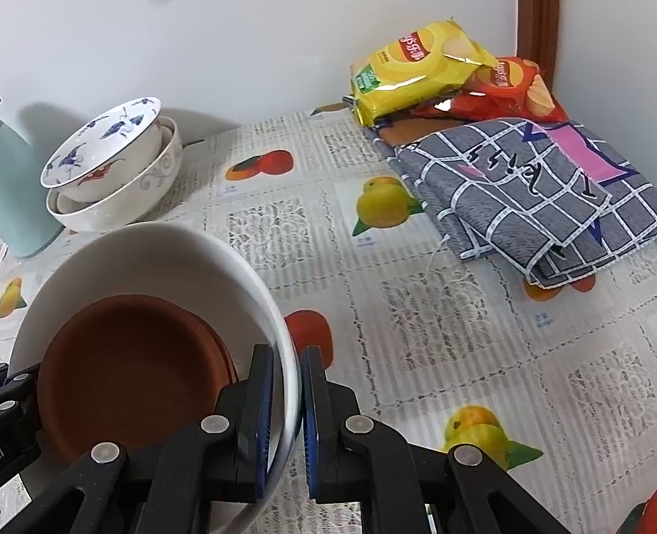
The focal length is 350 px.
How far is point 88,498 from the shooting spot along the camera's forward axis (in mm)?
45

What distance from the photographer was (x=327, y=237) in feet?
1.058

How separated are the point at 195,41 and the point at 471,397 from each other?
0.500 meters

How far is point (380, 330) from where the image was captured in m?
0.259

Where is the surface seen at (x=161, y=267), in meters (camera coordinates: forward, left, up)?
(0.127, 0.065, 0.000)

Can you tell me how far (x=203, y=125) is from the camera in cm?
47.2

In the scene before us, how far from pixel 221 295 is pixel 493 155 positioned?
294 millimetres

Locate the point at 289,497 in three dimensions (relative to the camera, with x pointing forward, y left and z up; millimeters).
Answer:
(193, 21, -148)

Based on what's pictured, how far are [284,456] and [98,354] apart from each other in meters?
0.079

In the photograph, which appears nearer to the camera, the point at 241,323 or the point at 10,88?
the point at 241,323

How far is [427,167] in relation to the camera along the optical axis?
0.292m

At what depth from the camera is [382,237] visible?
31.5 centimetres

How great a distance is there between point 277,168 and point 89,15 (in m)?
0.343

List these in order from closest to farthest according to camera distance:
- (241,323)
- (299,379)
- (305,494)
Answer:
(299,379), (241,323), (305,494)

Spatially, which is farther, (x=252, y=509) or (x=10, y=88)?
(x=10, y=88)

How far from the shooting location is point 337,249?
0.313m

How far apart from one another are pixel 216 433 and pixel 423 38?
1.445 feet

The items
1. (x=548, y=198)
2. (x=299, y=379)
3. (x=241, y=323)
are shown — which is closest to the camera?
(x=299, y=379)

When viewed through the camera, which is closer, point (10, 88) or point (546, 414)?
point (546, 414)

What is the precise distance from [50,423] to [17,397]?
0.016 meters

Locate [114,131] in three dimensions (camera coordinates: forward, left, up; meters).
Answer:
(0.403, 0.294, 0.193)

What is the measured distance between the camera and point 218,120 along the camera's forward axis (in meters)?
0.474

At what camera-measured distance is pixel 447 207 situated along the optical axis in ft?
0.942
